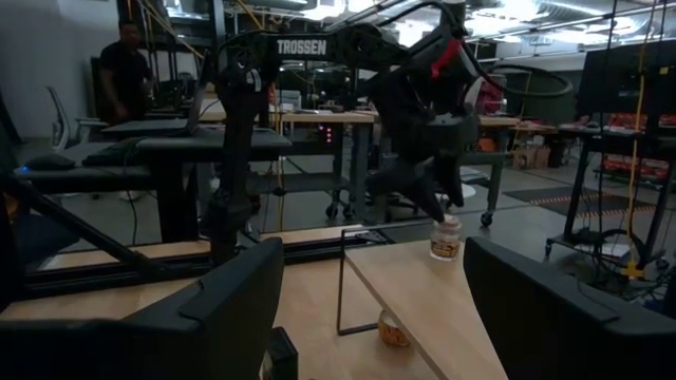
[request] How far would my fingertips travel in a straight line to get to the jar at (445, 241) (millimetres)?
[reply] The gap is 418 millimetres.
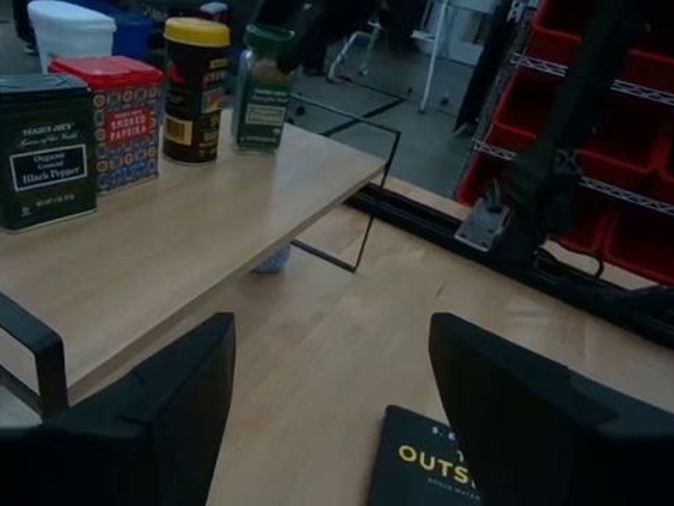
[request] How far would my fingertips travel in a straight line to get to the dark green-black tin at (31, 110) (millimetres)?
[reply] The gap is 218 millimetres.
